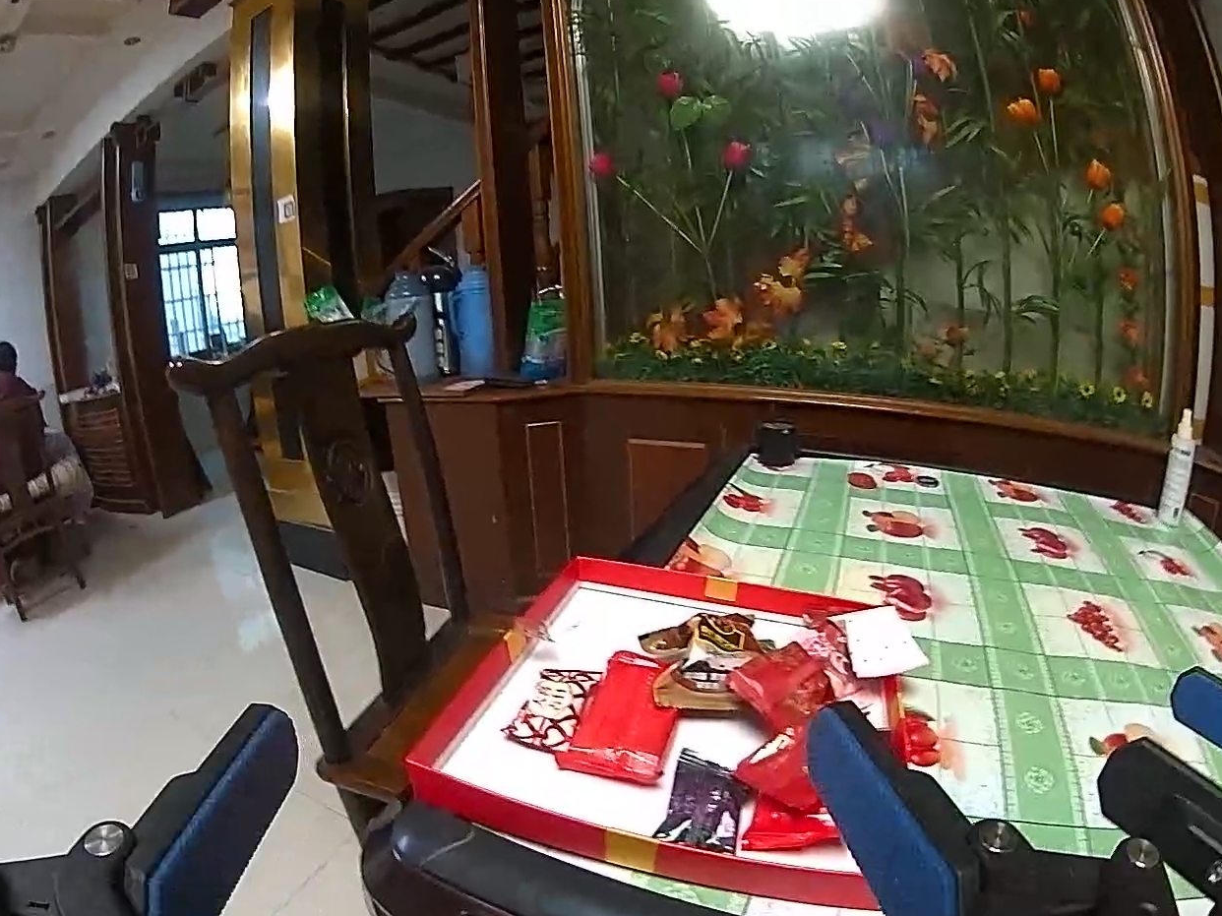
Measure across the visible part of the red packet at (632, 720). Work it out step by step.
True size ≈ 5.3 cm
Endpoints: (585, 706), (671, 733)
Apparent size = √((671 - 585)² + (733 - 706)²) = 90 px
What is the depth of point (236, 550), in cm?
268.4
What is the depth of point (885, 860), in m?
0.072
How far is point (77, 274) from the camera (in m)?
3.239
